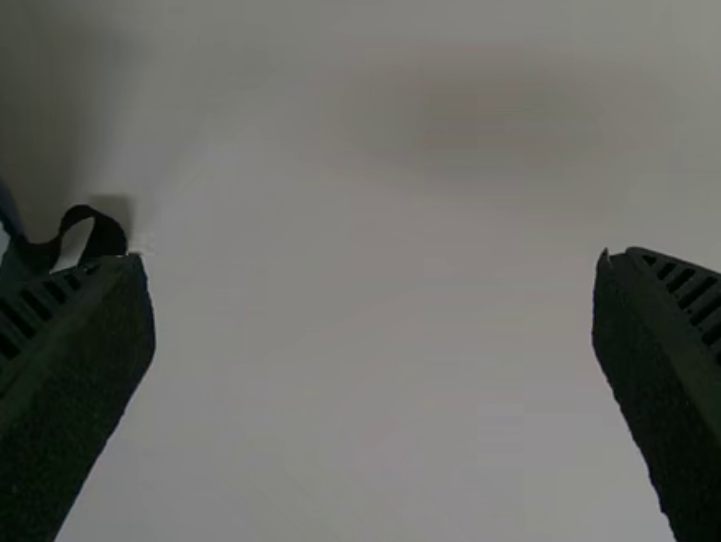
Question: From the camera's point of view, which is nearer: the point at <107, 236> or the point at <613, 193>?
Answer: The point at <613, 193>

